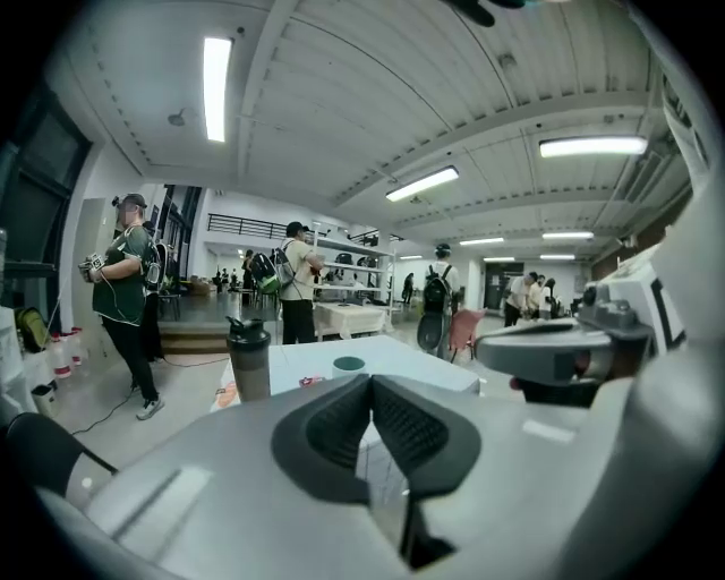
What's the straight distance from the point at [272, 176] over to the point at [467, 220] (metres)? Round it. Number only.
4.2
How far from the point at [339, 350] is the point at [457, 215] (metres)? Round it. Number only.
3.8
Find the distance between the point at [292, 310] and the camera. Report lengths in metres. Round it. Number only.
1.7
Is the distance from the camera to the point at [339, 350] greater than the distance to the point at [467, 220]? (yes/no)
no
At what distance from the camera does the point at [444, 207] appear (metres)? Round it. Number only.
3.4
what depth is the point at [272, 176] at
Report lengths in metres. Round it. Number only.
2.5
